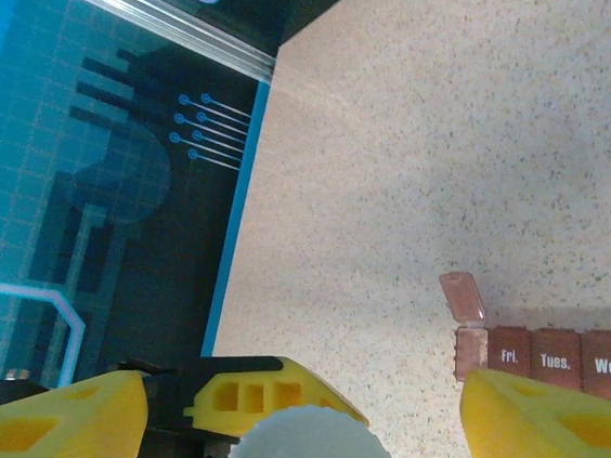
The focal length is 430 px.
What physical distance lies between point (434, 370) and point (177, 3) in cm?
71.4

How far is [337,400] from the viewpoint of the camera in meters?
0.154

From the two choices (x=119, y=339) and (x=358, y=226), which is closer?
(x=358, y=226)

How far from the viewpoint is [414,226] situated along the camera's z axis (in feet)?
1.315

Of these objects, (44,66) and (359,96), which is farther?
(44,66)

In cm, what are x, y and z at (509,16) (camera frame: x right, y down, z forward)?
(17.6, -18.3, 36.9)

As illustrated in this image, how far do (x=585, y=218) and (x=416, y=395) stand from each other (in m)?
0.187

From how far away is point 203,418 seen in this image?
0.501 feet

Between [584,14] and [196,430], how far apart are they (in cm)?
37.3

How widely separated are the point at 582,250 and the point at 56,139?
0.706m

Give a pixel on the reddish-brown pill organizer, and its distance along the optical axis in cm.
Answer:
(555, 360), 25.0 cm

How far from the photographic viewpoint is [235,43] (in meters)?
0.799

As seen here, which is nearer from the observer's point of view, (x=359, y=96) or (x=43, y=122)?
(x=359, y=96)

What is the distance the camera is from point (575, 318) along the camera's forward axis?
0.268m

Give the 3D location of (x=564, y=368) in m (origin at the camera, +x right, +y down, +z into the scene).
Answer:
(0.150, 0.081, 0.244)

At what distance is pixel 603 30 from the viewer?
29.9 cm

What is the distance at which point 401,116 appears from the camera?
1.498 feet

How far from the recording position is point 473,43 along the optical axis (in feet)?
1.298
